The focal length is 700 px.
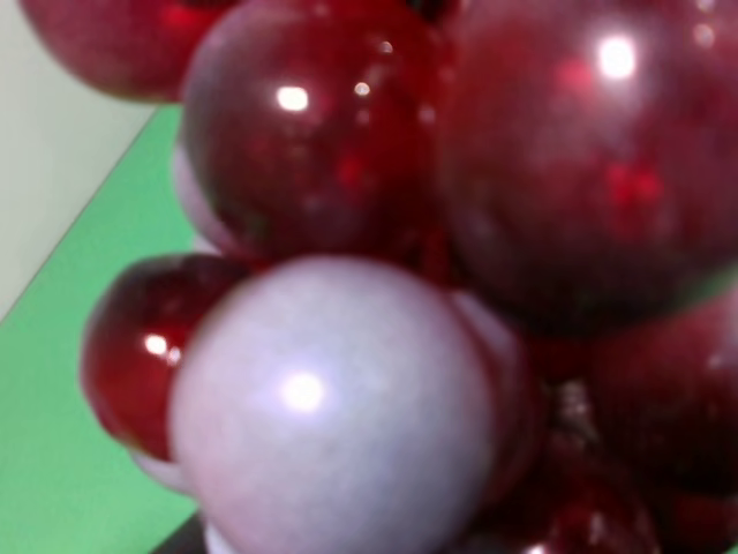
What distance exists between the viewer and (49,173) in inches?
16.54

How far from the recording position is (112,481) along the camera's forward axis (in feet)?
0.801

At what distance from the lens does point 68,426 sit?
271 mm

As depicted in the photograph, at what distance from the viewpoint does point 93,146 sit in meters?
0.449

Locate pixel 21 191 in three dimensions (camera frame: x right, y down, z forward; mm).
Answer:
(-197, -47, 404)

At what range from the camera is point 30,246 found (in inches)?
15.48

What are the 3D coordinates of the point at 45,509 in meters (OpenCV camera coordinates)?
(-0.110, 0.081, 0.242)

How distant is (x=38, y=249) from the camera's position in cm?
39.5

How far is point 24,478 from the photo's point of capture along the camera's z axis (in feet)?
0.839

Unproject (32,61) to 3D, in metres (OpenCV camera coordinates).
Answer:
(-0.204, -0.129, 0.433)

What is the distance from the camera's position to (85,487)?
0.808ft

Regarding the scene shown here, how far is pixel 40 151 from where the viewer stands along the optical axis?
0.422 meters
